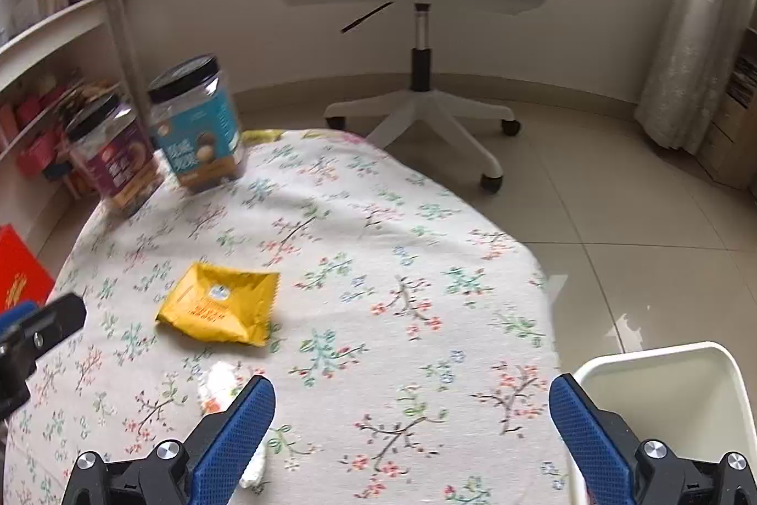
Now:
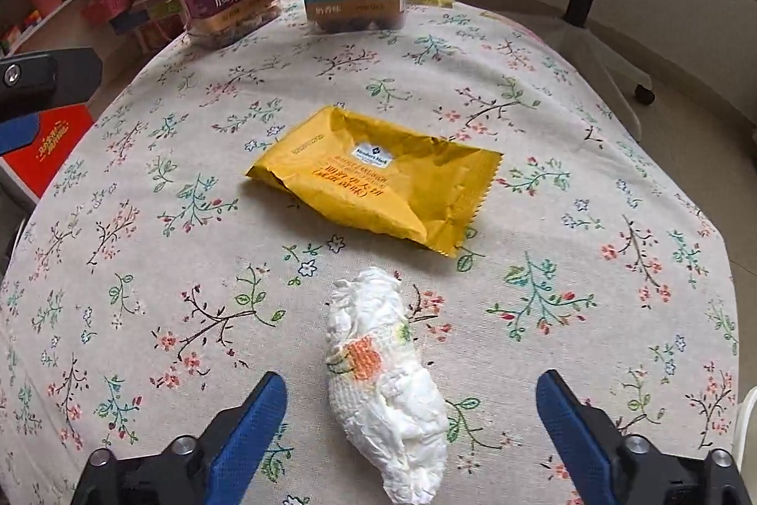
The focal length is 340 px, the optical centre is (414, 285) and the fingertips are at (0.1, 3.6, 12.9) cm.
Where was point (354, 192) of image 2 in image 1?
[210, 320]
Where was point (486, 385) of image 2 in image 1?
[294, 416]
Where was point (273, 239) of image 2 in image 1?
[176, 356]
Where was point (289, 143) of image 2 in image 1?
[175, 295]
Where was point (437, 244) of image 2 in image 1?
[253, 340]
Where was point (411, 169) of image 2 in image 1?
[239, 296]
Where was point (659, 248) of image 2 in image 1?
[431, 289]
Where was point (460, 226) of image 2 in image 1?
[263, 326]
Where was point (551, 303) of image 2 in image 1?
[332, 357]
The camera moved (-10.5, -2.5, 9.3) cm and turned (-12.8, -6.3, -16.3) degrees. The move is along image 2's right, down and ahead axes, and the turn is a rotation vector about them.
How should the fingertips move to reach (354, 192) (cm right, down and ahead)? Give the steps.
Same point in image 1: (210, 320)
Lens distortion: too large to triangulate
Estimated depth ≈ 15.9 cm
Right of the camera ≈ -2.9 cm
Down from the camera ≈ -4.5 cm
Offset = (right, down, depth) - fingertips = (-2.9, -4.5, 15.9) - (0.1, 3.6, 12.9) = (-3.0, -8.1, 3.0) cm
Between the fingers? no
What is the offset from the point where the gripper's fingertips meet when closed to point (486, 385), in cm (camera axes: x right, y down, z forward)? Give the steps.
Same point in image 1: (294, 416)
Lens distortion: too large to triangulate
Estimated depth ≈ 14.0 cm
Right of the camera ≈ 3.1 cm
Down from the camera ≈ 4.3 cm
Offset = (right, down, depth) - fingertips = (3.1, 4.3, 14.0) - (0.1, 3.6, 12.9) = (3.0, 0.7, 1.1) cm
Between the fingers? maybe
